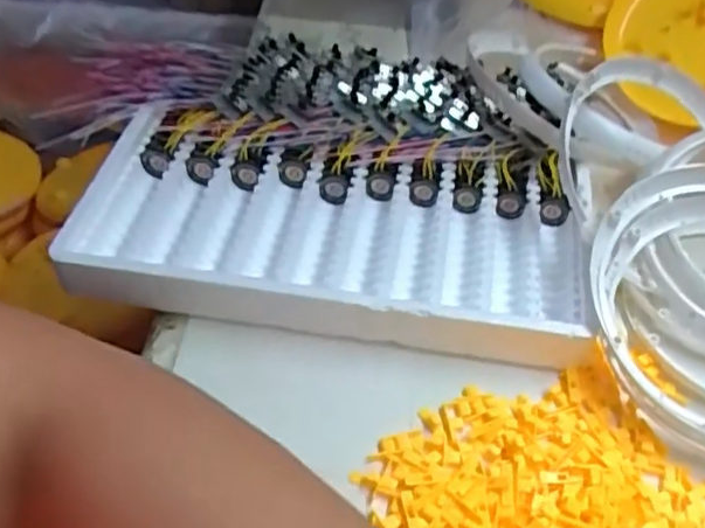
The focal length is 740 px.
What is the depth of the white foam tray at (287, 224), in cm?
51.6
